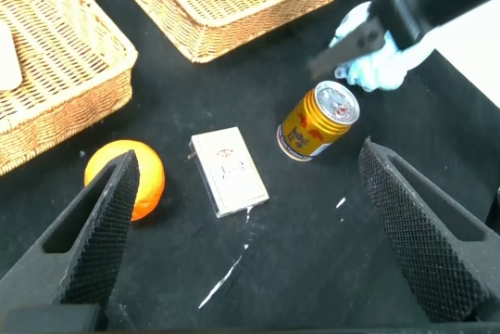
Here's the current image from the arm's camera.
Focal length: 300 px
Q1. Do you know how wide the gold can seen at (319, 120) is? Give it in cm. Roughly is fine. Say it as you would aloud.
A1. Six centimetres

